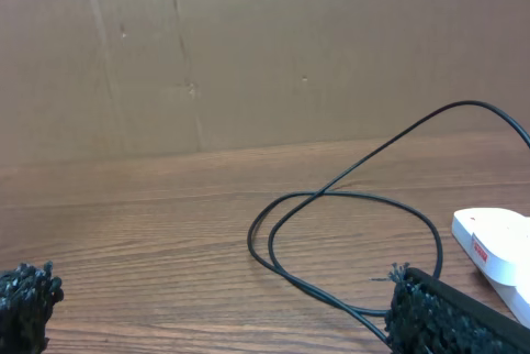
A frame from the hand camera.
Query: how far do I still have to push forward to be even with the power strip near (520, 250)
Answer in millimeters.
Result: 140 millimeters
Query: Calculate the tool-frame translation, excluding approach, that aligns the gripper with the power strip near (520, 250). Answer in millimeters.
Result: 220 millimeters right, 103 millimeters down
